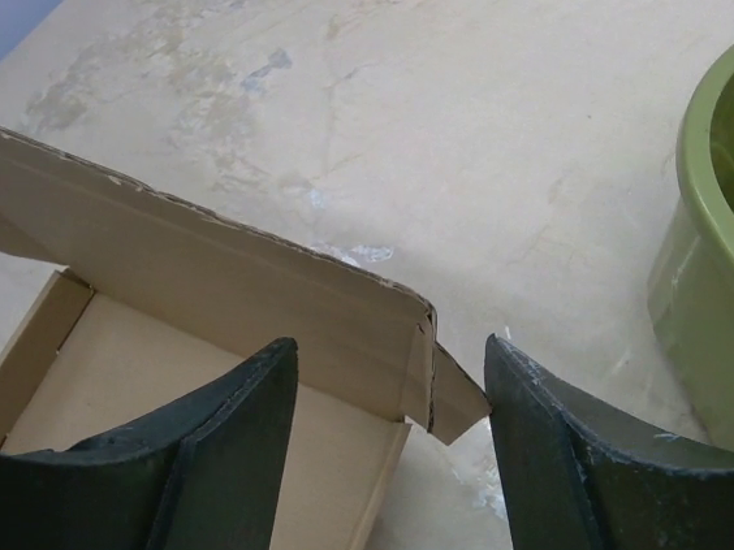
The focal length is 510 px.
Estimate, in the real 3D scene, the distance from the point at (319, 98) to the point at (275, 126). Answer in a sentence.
I get 4.8 cm.
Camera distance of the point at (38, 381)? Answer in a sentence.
That's 28.9 cm.
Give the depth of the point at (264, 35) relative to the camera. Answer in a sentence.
The point at (264, 35) sits about 53.0 cm away.
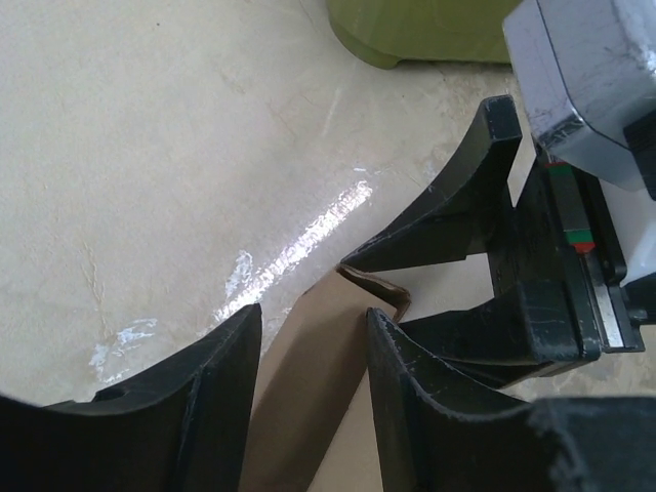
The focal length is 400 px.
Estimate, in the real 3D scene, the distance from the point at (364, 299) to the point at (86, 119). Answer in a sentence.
I get 24.5 cm.
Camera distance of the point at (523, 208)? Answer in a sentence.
That's 14.5 cm.
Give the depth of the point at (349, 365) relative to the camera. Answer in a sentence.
The point at (349, 365) sits about 14.9 cm away.
